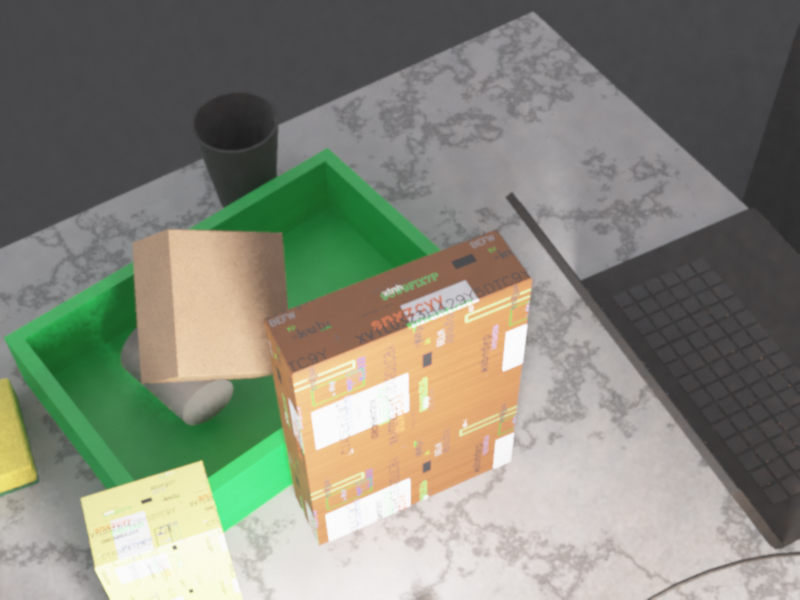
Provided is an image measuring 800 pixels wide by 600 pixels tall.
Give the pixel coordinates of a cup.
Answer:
[237, 131]

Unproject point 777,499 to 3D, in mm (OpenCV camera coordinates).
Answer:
(338, 179, 1067)

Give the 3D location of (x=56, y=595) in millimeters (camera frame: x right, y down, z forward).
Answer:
(-298, 257, 1036)

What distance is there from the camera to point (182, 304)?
3.300ft

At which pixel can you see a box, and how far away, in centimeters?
(160,539), 88.7 centimeters

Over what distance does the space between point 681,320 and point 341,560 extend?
1.365 feet

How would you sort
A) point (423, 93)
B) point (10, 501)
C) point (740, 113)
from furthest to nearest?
point (740, 113)
point (423, 93)
point (10, 501)

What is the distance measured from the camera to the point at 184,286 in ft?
3.31

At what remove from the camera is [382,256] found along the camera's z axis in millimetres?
1255

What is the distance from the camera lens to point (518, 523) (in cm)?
107.1

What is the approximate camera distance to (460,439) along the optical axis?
103.0cm

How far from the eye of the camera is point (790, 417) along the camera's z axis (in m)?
1.12

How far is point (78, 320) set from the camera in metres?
1.14

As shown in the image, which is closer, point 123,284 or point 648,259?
point 123,284

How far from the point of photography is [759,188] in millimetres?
1980

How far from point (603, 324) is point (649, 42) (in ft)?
5.66

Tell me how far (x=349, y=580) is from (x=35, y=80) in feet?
5.86

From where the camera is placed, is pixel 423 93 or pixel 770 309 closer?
pixel 770 309

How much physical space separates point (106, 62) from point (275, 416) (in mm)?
1614
